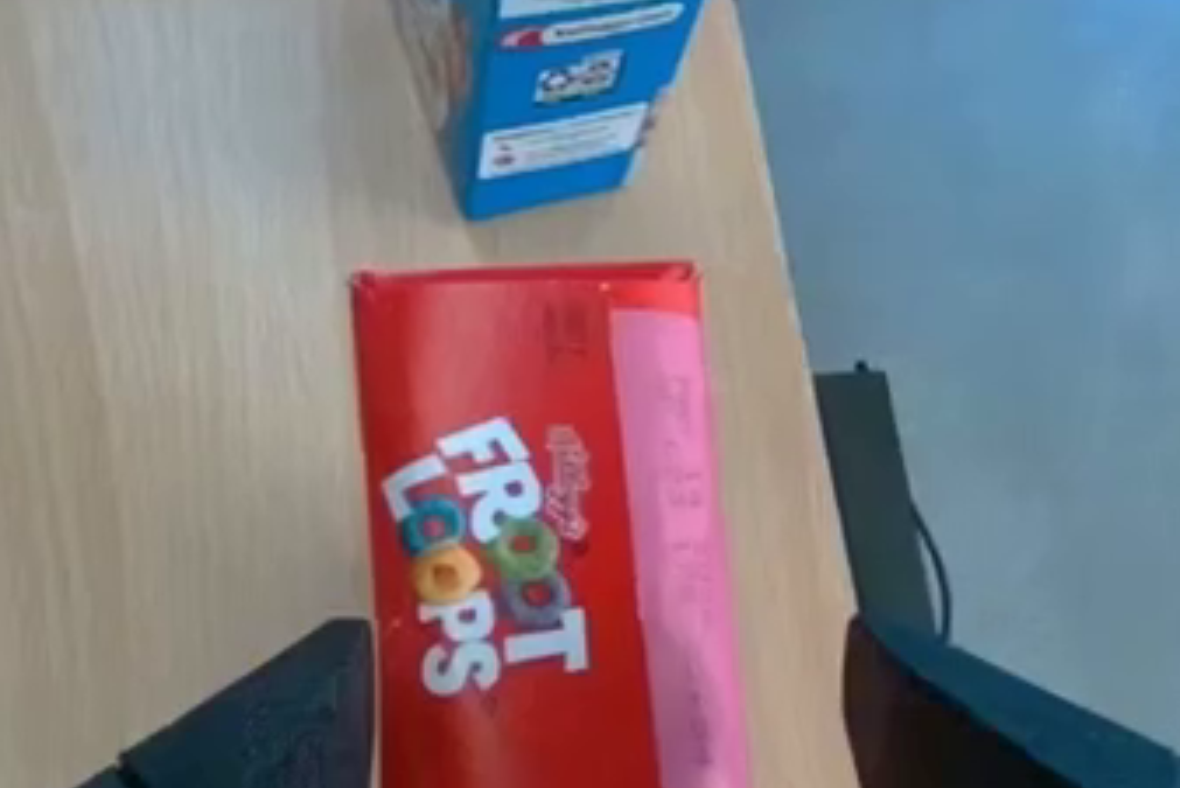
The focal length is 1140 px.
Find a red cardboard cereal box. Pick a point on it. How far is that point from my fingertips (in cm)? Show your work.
Where the fingertips would meet: at (624, 660), depth ≈ 10.9 cm
Red cardboard cereal box: at (558, 681), depth ≈ 11.5 cm
Forward = object depth - fingertip depth = 11.5 - 10.9 = 0.6 cm
Right of the fingertips ≈ -0.6 cm
Down from the fingertips ≈ 0.3 cm
Distance = √(forward² + right² + down²) = √(0.6² + (-0.6)² + 0.3²) = 0.9 cm
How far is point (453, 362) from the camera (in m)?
0.126
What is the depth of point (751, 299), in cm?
26.7
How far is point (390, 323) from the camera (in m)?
0.129
